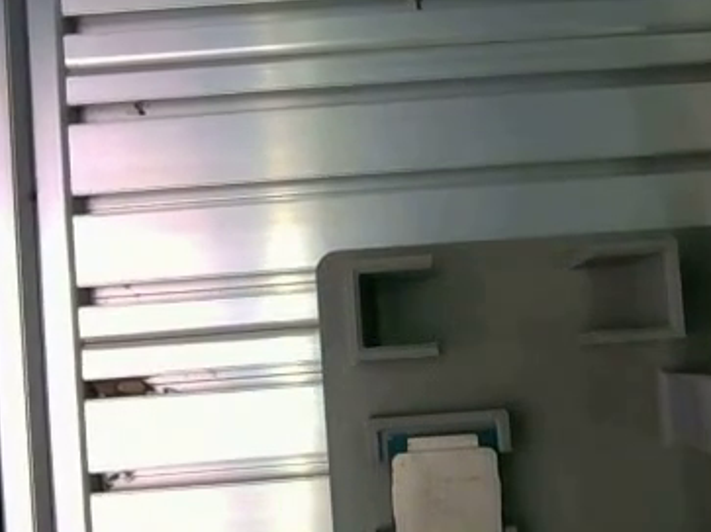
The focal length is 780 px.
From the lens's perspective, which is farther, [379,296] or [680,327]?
[379,296]

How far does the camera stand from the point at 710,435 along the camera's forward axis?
270mm

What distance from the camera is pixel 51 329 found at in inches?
13.49

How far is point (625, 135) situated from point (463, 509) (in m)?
0.175

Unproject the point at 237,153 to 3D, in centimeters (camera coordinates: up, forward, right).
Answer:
(4.8, 34.6, -5.0)

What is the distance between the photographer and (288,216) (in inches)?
13.43

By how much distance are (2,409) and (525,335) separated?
225 mm

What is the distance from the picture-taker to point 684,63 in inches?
13.28

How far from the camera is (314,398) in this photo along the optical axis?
0.332 m

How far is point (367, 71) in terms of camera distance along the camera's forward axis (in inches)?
13.62

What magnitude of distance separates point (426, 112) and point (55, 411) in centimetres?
20.5

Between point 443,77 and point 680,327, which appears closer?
point 680,327

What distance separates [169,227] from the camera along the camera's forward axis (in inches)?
13.55

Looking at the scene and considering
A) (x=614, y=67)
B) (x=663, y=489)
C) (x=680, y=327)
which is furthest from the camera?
(x=614, y=67)

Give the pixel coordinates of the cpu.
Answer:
(447, 489)

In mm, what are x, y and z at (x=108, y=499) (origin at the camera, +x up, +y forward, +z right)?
(-100, 334, -105)

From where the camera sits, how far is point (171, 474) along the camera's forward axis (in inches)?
13.20

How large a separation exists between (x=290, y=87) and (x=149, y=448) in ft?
0.552
